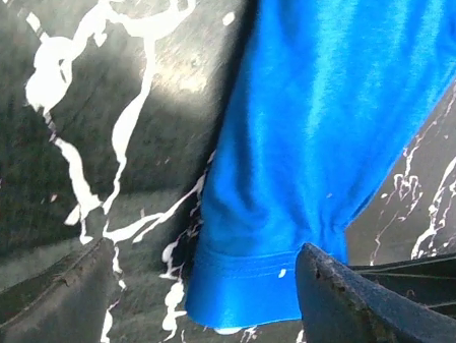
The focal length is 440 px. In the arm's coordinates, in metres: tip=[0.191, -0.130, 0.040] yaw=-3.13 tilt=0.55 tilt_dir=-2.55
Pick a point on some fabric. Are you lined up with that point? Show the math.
Fabric: pixel (376, 14)
Going straight down, the gripper lands at: (169, 207)
Error right in the picture ≈ 0.076 m
Error up in the picture ≈ 0.066 m
Picture right, in the arm's axes = (cos(yaw), sin(yaw)) = (cos(-3.13), sin(-3.13)) = (-1.000, -0.012)
Picture up, in the arm's axes = (-sin(yaw), cos(yaw)) = (0.012, -1.000)
Move = error right * picture right + error up * picture up = 0.076 * (-1.000, -0.012) + 0.066 * (0.012, -1.000) = (-0.075, -0.067) m
New position = tip + move = (0.191, -0.130) + (-0.075, -0.067) = (0.116, -0.197) m
Distance to move = sqrt((-0.075)^2 + (-0.067)^2) = 0.101 m
Lined up (within 0.02 m)? 0.101 >= 0.02, so no
